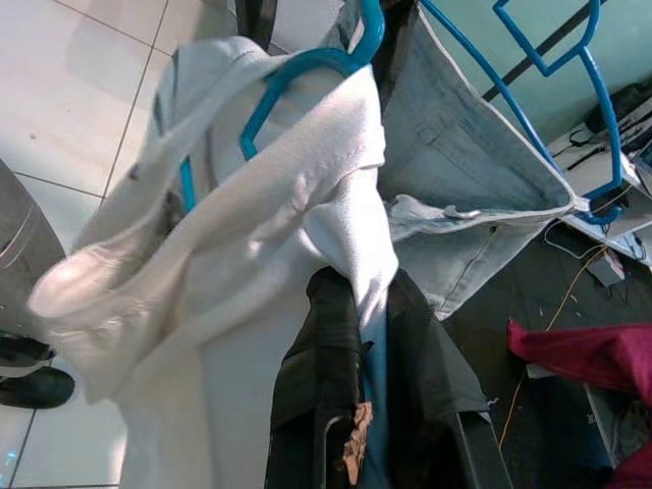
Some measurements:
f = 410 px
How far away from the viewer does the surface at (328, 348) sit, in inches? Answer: The depth is 3 in.
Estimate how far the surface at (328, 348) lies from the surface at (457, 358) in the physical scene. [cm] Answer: Straight line: 2 cm.
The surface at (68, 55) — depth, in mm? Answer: Its depth is about 940 mm.
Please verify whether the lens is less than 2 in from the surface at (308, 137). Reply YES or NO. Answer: NO.
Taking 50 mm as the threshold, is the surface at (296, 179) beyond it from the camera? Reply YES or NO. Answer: YES.
